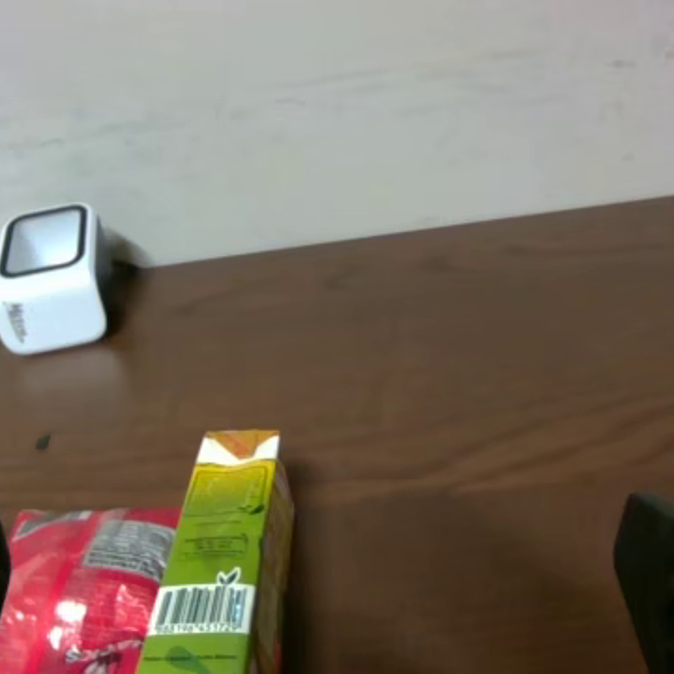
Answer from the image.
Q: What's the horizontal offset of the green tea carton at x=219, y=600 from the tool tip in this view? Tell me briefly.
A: From here, 2.8 cm to the left.
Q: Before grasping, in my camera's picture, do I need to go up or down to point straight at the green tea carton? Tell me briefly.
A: That's a move down.
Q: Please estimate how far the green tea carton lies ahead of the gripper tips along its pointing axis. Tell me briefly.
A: Estimated 8.4 cm.
